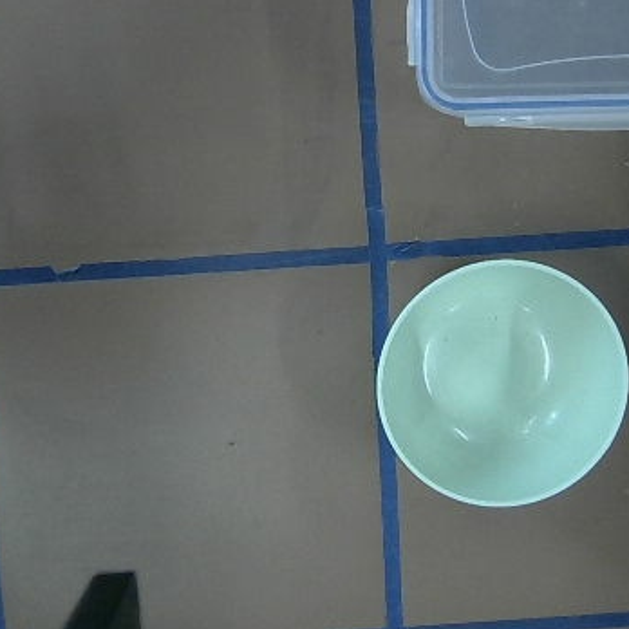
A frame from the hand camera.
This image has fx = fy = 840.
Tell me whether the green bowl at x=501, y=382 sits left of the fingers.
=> no
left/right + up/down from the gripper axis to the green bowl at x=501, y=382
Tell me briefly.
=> It's 8.8 centimetres to the right and 3.3 centimetres down.
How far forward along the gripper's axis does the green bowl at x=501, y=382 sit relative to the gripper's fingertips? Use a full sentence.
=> Ignoring sideways offset, the green bowl at x=501, y=382 is ahead of the fingertips along the approach axis by 33.3 centimetres.
